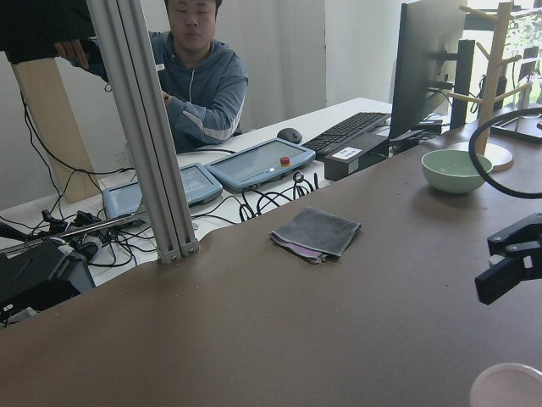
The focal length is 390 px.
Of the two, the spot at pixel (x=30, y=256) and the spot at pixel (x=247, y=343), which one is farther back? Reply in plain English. Of the spot at pixel (x=30, y=256) and the spot at pixel (x=247, y=343), the one farther from the camera is the spot at pixel (x=30, y=256).
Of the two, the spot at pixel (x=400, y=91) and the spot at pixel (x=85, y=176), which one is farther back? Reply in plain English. Of the spot at pixel (x=400, y=91) and the spot at pixel (x=85, y=176), the one farther from the camera is the spot at pixel (x=85, y=176).
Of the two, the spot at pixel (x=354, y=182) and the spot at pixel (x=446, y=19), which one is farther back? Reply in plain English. Of the spot at pixel (x=354, y=182) and the spot at pixel (x=446, y=19), the one farther from the camera is the spot at pixel (x=446, y=19).
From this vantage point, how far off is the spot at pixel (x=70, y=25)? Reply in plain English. The distance between the lens and the spot at pixel (x=70, y=25) is 38.6 inches.
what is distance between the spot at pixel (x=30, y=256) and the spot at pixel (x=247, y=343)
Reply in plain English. The straight-line distance between the spot at pixel (x=30, y=256) and the spot at pixel (x=247, y=343) is 17.5 inches.
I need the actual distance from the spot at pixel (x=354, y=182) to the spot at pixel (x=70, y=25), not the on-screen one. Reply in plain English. The distance of the spot at pixel (x=354, y=182) from the spot at pixel (x=70, y=25) is about 31.6 inches.
